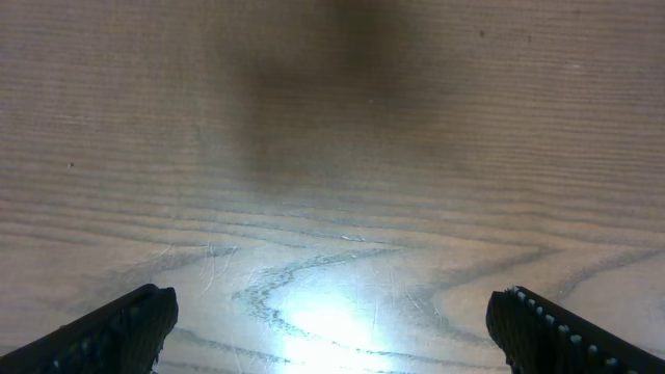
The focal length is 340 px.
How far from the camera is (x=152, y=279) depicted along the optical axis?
225mm

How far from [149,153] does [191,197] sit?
0.040 m

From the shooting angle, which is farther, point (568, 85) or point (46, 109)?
point (568, 85)

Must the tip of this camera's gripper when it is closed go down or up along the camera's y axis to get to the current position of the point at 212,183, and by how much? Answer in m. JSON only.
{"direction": "up", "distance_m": 0.036}

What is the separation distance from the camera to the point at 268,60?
22.1cm

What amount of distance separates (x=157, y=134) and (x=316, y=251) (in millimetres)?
130

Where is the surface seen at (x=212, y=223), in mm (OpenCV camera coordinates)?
(-82, 24, 225)

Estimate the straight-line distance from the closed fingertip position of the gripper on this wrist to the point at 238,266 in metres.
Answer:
0.149

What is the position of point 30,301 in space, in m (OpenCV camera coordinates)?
(-0.201, 0.076, 0.221)

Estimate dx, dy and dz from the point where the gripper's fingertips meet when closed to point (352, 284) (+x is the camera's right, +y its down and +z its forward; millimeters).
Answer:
(13, 33, 138)

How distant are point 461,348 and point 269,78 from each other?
9.13 inches

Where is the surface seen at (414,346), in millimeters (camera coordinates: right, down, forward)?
(56, 114, 239)

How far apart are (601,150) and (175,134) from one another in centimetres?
29.5

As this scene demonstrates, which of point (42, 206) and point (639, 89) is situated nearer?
point (42, 206)

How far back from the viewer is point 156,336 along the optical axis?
89mm

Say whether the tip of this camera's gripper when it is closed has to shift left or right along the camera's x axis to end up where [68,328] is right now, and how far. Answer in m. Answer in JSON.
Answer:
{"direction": "left", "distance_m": 0.052}

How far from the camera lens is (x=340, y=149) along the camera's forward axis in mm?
227

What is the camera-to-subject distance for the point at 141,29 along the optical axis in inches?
8.45

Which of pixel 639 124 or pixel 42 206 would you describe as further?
pixel 639 124

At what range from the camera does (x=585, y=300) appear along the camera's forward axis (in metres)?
0.245

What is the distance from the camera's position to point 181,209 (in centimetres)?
22.3

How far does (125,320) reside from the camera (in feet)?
0.246

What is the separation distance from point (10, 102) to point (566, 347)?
304 mm

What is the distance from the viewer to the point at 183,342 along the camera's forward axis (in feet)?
0.752

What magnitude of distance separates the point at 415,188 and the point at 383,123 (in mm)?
49
